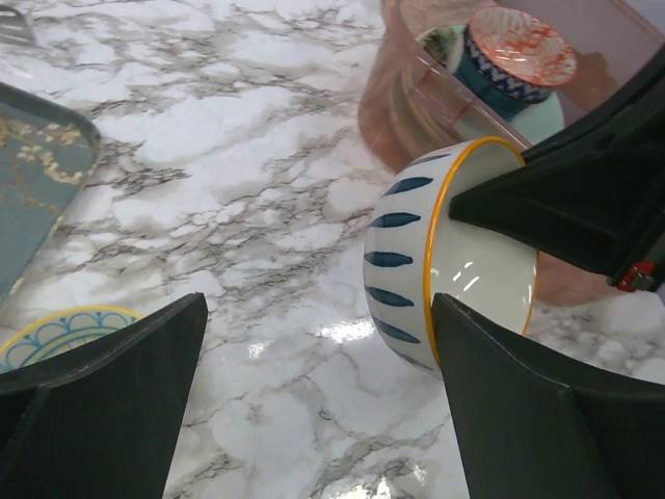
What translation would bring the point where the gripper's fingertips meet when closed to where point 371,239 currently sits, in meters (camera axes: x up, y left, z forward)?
(0.025, -0.022, 0.023)

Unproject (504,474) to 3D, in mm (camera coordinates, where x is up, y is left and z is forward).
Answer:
(-48, -37, 87)

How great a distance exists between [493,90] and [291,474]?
39.6 cm

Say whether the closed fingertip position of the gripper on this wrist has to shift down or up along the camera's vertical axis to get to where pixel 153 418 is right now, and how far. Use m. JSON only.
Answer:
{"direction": "down", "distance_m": 0.025}

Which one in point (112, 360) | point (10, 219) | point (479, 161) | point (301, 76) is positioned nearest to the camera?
point (112, 360)

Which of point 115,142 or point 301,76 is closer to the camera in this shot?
point 115,142

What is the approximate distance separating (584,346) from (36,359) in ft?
1.743

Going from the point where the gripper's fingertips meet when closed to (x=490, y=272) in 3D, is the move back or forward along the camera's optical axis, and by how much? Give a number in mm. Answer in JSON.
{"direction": "forward", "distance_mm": 75}

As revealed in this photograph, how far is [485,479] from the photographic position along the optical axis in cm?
9.9

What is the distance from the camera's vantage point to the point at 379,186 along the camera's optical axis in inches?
18.42

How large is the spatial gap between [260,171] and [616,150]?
33.5cm

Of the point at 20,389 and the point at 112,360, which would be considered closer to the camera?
the point at 20,389

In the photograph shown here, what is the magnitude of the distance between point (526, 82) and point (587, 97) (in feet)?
0.795

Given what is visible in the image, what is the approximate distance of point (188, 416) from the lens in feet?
1.060

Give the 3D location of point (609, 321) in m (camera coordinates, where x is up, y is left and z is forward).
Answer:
(-0.082, -0.335, 0.492)

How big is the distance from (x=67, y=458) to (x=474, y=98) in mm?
341

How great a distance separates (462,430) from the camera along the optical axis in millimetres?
116

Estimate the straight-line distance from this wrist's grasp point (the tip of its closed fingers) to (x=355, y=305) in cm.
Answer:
25.7

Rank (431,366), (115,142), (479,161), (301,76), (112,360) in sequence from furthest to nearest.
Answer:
1. (301,76)
2. (115,142)
3. (479,161)
4. (431,366)
5. (112,360)

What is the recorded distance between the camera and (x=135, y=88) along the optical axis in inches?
16.72

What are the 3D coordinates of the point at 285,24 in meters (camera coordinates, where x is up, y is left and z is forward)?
(0.300, 0.065, 0.527)

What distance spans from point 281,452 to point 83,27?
478 millimetres

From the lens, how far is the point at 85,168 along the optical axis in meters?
0.372

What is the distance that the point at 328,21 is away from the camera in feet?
1.821

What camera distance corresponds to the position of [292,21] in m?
0.534

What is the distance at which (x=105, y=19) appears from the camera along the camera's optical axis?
448 mm

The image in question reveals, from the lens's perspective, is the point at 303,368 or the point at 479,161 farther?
the point at 303,368
